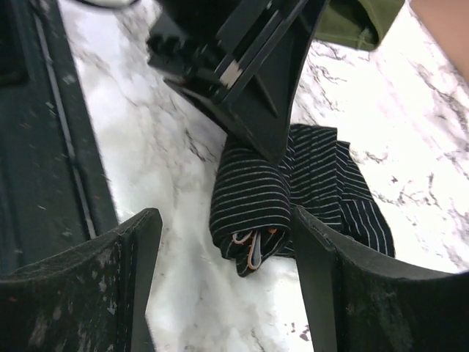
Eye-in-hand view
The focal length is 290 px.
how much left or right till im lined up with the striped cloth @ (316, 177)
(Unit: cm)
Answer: 6.2 centimeters to the right
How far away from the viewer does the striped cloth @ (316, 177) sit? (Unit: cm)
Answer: 20.0 centimeters
